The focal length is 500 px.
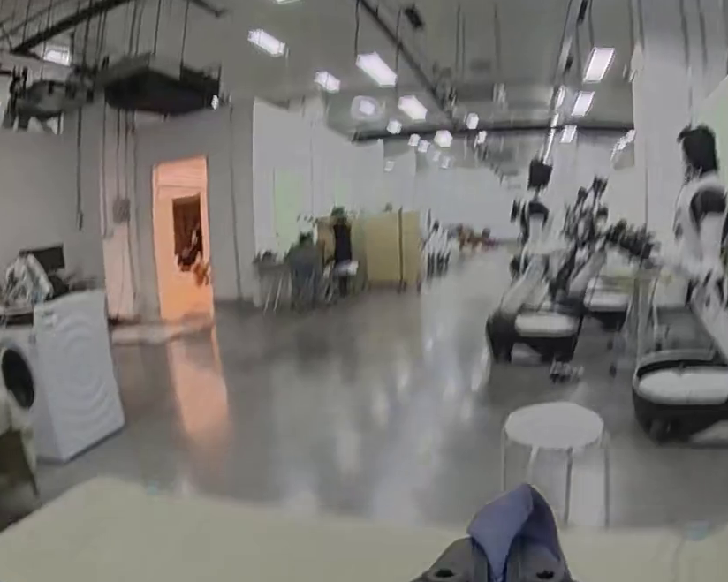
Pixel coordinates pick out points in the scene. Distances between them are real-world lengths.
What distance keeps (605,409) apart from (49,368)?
10.357ft

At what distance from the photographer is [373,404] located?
325.7 cm

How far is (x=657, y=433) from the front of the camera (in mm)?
2083

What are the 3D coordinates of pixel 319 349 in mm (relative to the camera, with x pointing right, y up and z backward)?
(-440, -554, -4873)

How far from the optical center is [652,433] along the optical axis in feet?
6.933

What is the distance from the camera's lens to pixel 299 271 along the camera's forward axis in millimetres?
7170

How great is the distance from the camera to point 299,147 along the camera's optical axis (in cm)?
847.0

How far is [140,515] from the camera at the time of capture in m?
1.087

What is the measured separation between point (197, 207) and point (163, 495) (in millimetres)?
7639

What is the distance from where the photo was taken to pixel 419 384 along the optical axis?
3589 mm

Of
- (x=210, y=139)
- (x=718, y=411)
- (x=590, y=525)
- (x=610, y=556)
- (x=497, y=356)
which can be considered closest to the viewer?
(x=610, y=556)

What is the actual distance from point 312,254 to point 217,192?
6.260 ft

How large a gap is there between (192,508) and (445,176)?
7.686 meters

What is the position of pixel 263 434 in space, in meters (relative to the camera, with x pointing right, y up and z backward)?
(-0.614, -0.820, -2.884)

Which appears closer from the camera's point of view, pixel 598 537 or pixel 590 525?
pixel 598 537

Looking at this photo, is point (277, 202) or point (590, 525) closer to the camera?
point (590, 525)

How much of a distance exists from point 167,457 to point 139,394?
1.388 m

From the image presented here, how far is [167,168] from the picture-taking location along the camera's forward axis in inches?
313.23

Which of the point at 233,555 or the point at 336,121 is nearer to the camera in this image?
the point at 233,555

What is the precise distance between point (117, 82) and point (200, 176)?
2180mm

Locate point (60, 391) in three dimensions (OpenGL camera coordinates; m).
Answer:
(-1.707, -0.495, -2.480)

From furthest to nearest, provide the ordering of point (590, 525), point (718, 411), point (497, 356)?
point (497, 356), point (718, 411), point (590, 525)

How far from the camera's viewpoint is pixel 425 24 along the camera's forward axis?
8.359 meters
